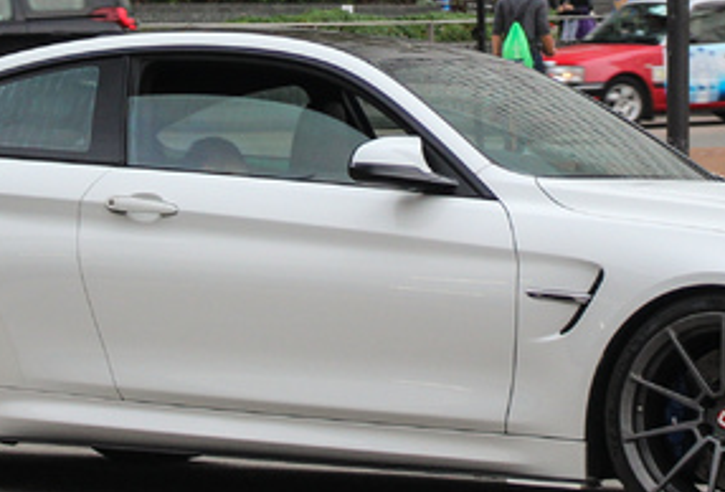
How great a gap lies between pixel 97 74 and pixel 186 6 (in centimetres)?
2377

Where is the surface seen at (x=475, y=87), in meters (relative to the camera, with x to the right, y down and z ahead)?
(0.35, -0.50, 7.61)

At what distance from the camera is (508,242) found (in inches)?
271

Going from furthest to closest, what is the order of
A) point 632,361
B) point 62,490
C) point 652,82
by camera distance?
point 652,82 > point 62,490 > point 632,361

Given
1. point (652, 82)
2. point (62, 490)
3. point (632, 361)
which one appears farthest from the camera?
point (652, 82)

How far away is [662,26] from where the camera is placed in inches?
1172

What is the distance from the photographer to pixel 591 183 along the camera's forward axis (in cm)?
711

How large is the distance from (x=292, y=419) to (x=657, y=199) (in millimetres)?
1250

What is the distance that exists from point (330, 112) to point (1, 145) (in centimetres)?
113

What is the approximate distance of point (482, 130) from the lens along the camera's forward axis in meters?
7.28

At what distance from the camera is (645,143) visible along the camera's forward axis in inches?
312

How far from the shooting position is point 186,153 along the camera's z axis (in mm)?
7493

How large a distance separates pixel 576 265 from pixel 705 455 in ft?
2.08

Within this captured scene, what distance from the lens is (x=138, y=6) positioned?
31.4 m

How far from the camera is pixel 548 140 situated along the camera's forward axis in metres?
7.39

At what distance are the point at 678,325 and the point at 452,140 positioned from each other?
94 cm

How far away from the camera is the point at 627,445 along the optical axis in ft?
22.1

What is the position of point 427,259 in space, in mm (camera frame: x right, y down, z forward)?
(185, 40, 6980)

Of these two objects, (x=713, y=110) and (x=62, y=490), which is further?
(x=713, y=110)

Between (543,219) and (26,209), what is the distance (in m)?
1.69

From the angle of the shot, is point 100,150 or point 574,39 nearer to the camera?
point 100,150

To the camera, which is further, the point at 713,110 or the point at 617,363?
the point at 713,110

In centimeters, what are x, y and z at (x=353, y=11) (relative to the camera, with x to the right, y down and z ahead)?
(-12, -307, 3188)
